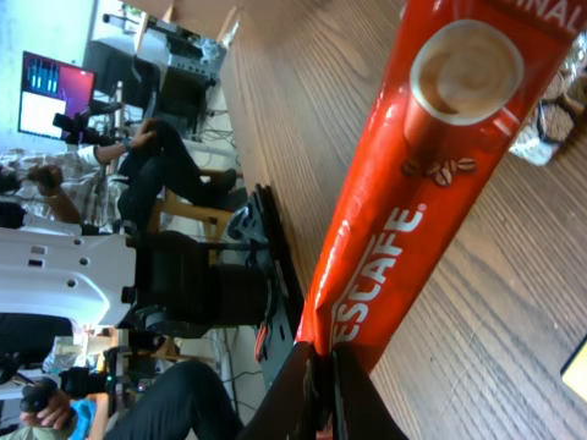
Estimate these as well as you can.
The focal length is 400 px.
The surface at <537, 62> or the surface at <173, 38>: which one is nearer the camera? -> The surface at <537, 62>
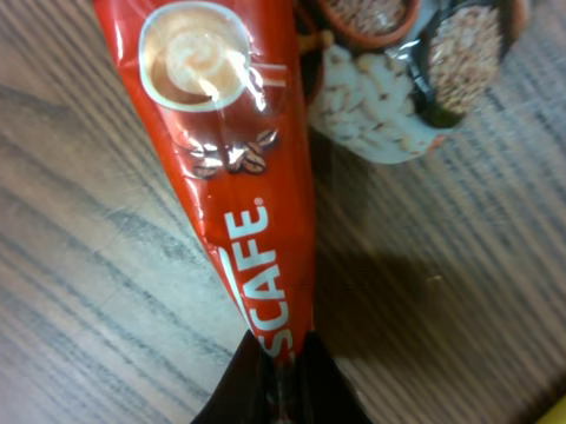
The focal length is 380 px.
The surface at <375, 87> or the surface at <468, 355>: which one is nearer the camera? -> The surface at <375, 87>
